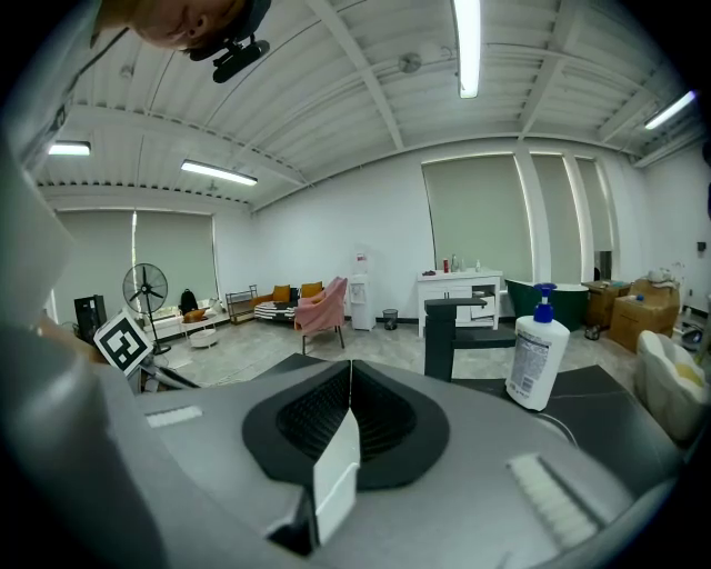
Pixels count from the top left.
Prompt: What's the spatial distance between pixel column 348, row 191 and pixel column 206, row 333 in cm? Reply in plain English.
Response: Somewhere around 328 cm.

Prompt: Judging from the image, how far is pixel column 309, row 185 from pixel column 376, row 259 in cm? Reply in plain English.
Response: It comes to 198 cm.

Prompt: How far into the scene is pixel column 309, row 185, counting from the camera in cm? Reply in plain English.
Response: I'd say 296 cm.

Prompt: Please compare pixel column 282, row 177 and pixel column 490, row 335 and say which is nearer to the camera. Reply in plain English.
Response: Should be pixel column 490, row 335.

Prompt: From this vantage point, how far off is pixel column 206, row 333 in cm? Reply in plain English.
Response: Close to 205 cm.

Prompt: Report the point-to-point distance between pixel column 282, row 177 and pixel column 284, row 286. (Unit: cm) Reply in plain English.
Response: Just about 207 cm.

Prompt: Need to know the nearer one: pixel column 348, row 191 or pixel column 284, row 286. Reply in plain English.
Response: Looks like pixel column 348, row 191.

Prompt: Compute the depth of pixel column 376, row 259 in camera coordinates. (Unit: cm) Reply in plain English.
Response: Roughly 261 cm.

